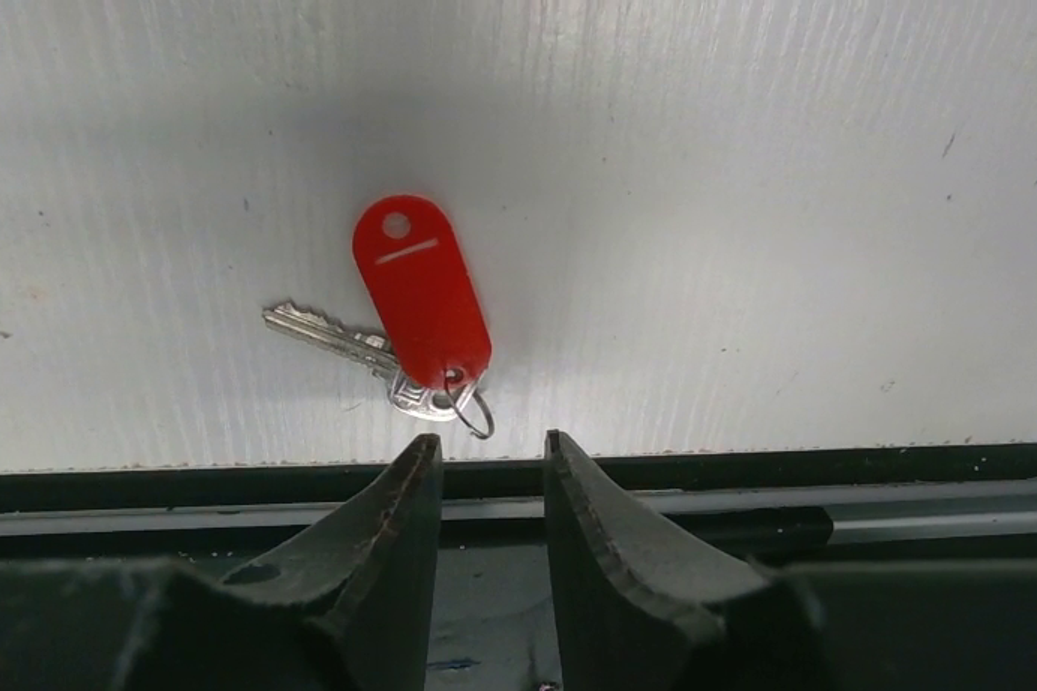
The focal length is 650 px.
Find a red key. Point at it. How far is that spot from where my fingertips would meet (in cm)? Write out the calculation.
Where the fingertips would meet: pixel (491, 443), depth ≈ 14.9 cm
Red key: pixel (409, 261), depth ≈ 14.2 cm
Ahead = object depth - fingertip depth = 14.2 - 14.9 = -0.7 cm
Right of the fingertips ≈ -1.8 cm
Down from the fingertips ≈ -4.1 cm
Distance = √(ahead² + right² + down²) = √((-0.7)² + (-1.8)² + (-4.1)²) = 4.5 cm
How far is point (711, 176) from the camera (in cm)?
14.2
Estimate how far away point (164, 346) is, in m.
0.149
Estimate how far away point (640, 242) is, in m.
0.149
